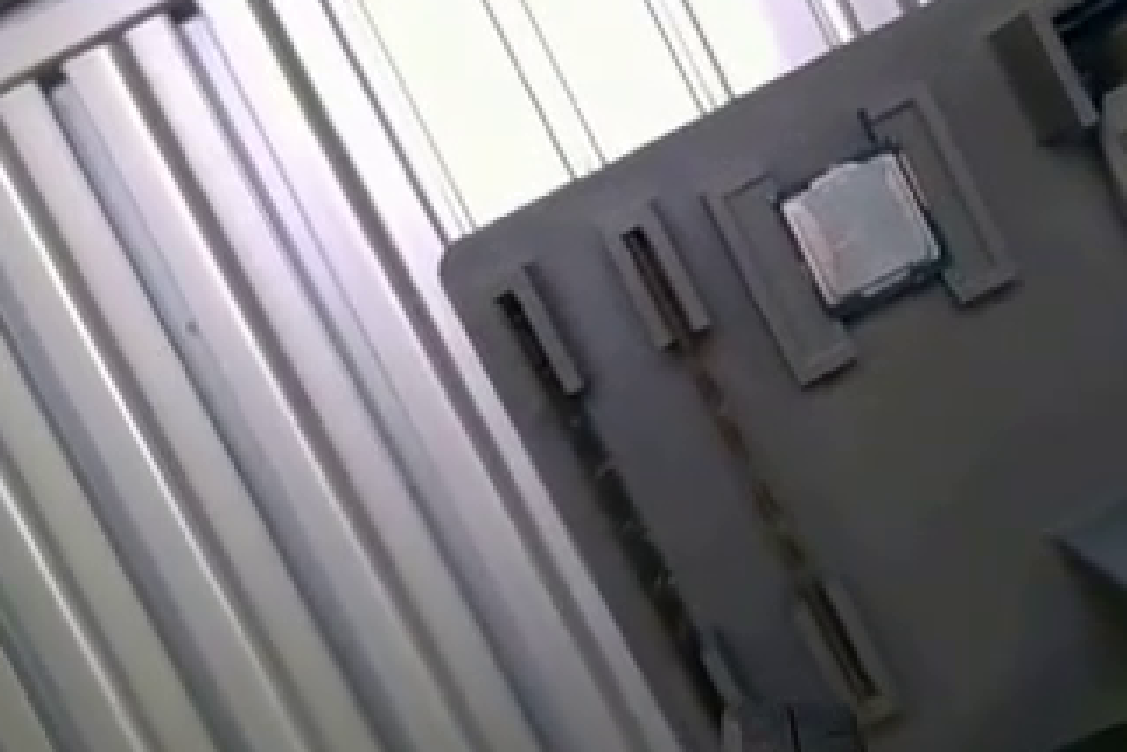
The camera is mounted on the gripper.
Q: If I add a logo on one half, which half keeps it off the small silver chip seen at (855, 218), right or left?
A: left
Q: Does the grey parts holder seen at (810, 487) appear somewhere other than left of the photo's centre?
A: yes
Q: Does the right side of the frame lie nearer to the small silver chip seen at (855, 218) than the left side does?
A: yes
